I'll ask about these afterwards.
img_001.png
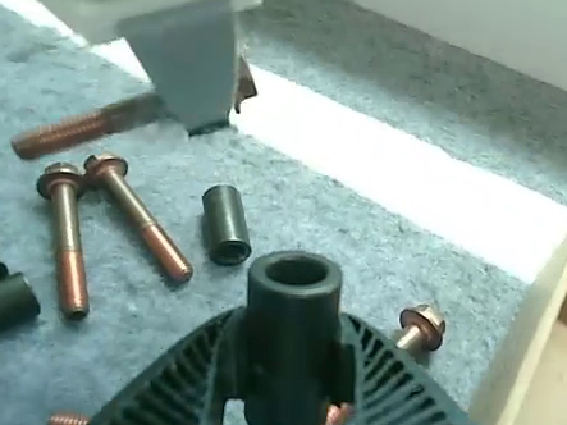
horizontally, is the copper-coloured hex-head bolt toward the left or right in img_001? left
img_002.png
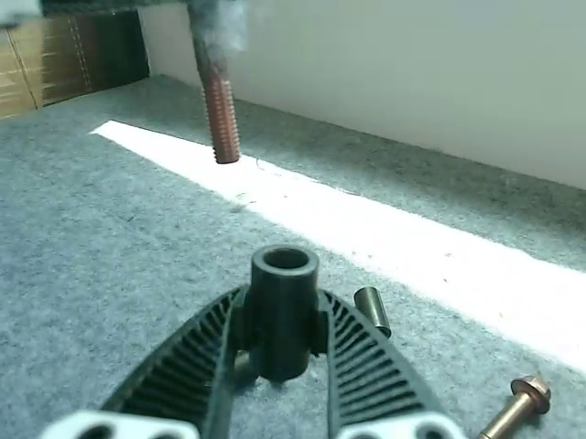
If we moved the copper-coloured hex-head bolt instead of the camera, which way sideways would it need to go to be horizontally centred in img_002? left
